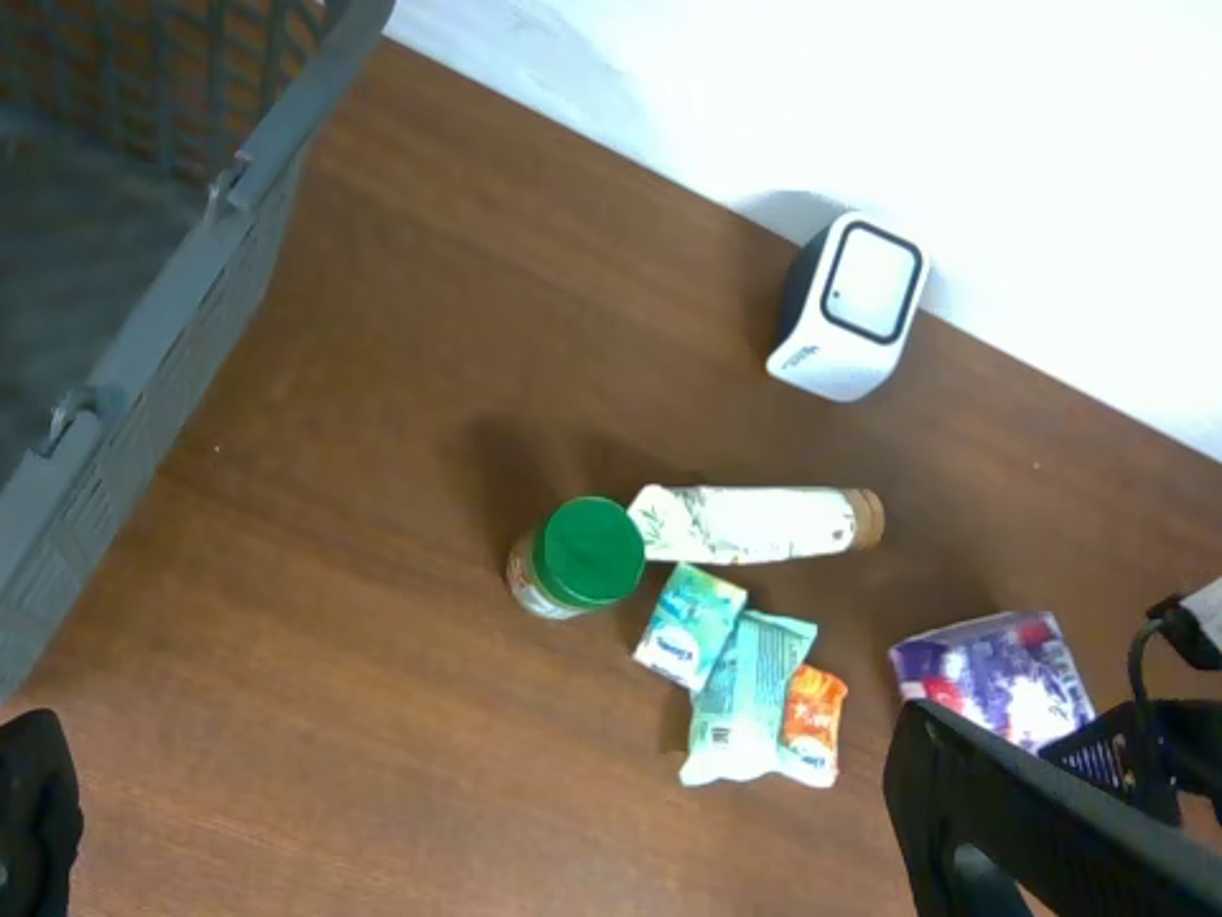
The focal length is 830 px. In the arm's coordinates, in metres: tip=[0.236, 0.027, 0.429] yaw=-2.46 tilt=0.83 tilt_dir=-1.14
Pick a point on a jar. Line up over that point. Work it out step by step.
Jar: pixel (576, 561)
Going straight down, the gripper lands at: (287, 751)
Error right in the image ≈ 0.157 m
Error up in the image ≈ 0.111 m
Image right, in the arm's axes = (cos(yaw), sin(yaw)) = (cos(-2.46), sin(-2.46)) = (-0.777, -0.630)
Image up, in the arm's axes = (-sin(yaw), cos(yaw)) = (0.630, -0.777)
Move = error right × image right + error up × image up = 0.157 × (-0.777, -0.630) + 0.111 × (0.630, -0.777) = (-0.052, -0.185) m
Target = tip + move = (0.236, 0.027) + (-0.052, -0.185) = (0.184, -0.158) m
Length of the move = √((-0.052)² + (-0.185)²) = 0.192 m
Lined up before the move (within 0.02 m)? 0.192 ≥ 0.02, so no
